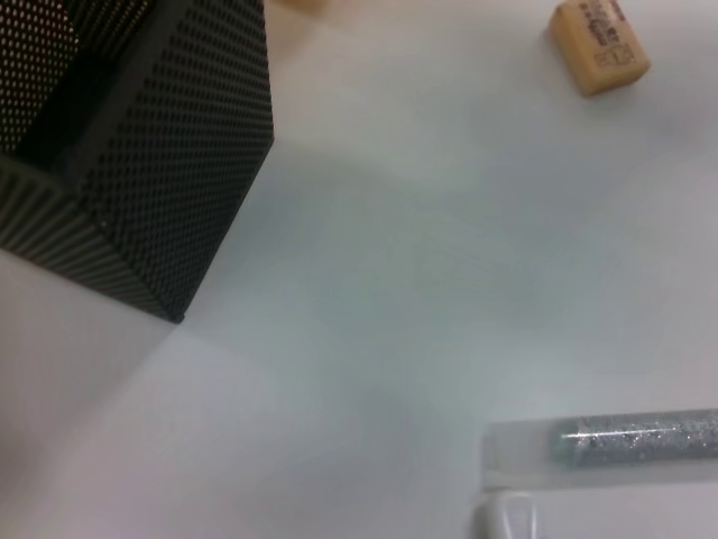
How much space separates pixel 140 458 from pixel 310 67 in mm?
141

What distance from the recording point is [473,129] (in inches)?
9.37

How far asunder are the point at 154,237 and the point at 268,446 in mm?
77

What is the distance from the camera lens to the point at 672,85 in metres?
0.248

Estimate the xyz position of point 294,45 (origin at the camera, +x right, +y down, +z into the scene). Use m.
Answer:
(-0.020, -0.081, 0.244)

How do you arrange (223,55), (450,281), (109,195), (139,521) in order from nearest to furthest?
(109,195)
(223,55)
(139,521)
(450,281)

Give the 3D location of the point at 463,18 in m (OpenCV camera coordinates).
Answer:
(0.041, -0.093, 0.251)

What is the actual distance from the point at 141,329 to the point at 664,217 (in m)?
0.175

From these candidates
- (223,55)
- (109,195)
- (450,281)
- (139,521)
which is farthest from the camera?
(450,281)

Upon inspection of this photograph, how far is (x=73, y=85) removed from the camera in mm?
224

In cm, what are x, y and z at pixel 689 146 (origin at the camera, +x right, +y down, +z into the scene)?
(11.8, -4.4, 24.1)

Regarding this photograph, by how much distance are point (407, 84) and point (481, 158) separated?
37 mm

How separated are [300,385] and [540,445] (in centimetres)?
7.5

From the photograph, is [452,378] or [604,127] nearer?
[452,378]

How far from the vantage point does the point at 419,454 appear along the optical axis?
20.5 centimetres

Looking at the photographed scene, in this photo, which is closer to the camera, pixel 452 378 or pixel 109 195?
pixel 109 195

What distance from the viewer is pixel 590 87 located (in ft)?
0.783

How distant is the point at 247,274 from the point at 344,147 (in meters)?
0.055

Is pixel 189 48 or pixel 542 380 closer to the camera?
pixel 189 48

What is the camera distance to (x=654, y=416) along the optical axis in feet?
0.682

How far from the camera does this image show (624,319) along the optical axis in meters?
0.221

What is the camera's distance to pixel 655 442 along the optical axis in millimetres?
200

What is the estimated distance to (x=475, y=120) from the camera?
0.784 ft
